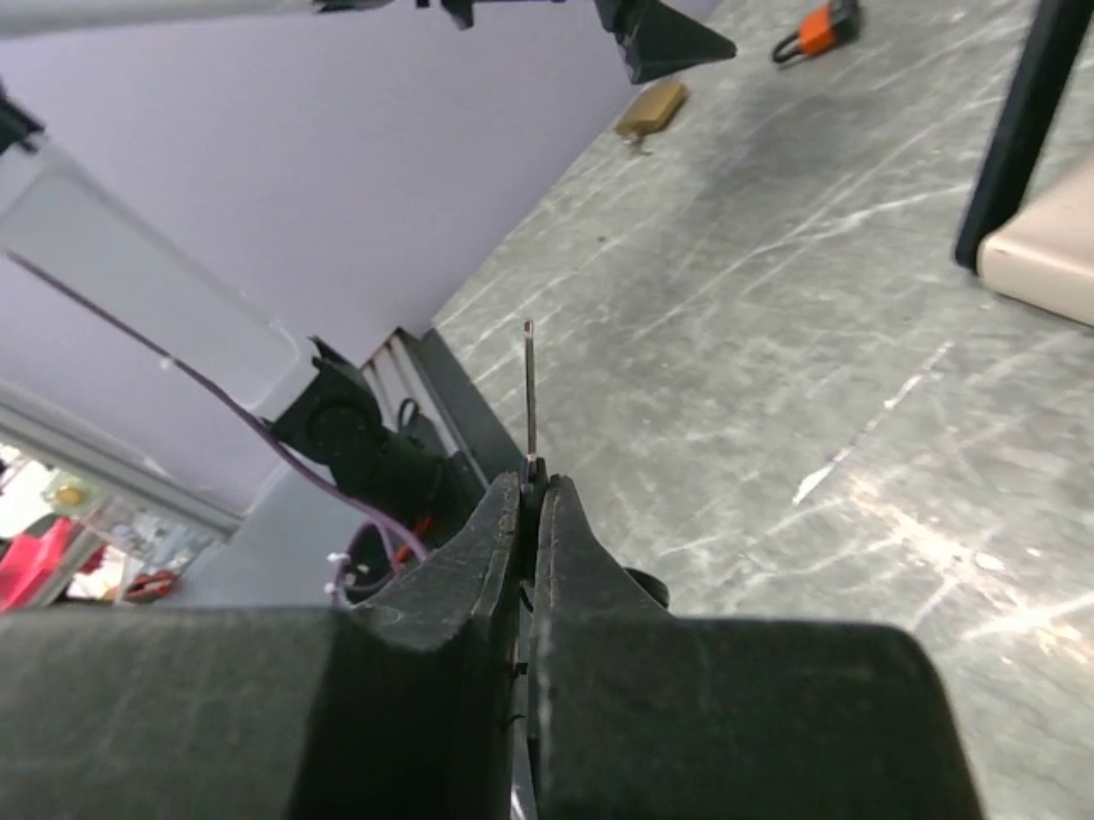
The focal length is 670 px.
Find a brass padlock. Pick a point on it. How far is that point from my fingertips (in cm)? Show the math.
Where the fingertips would meet: at (535, 489), depth ≈ 14.9 cm
Brass padlock: at (653, 110), depth ≈ 65.1 cm
Forward = object depth - fingertip depth = 65.1 - 14.9 = 50.2 cm
Right of the fingertips ≈ 9.7 cm
Down from the fingertips ≈ -30.6 cm
Distance = √(forward² + right² + down²) = √(50.2² + 9.7² + (-30.6)²) = 59.6 cm
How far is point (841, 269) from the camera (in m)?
0.40
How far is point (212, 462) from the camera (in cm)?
76.5
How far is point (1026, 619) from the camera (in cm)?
24.7
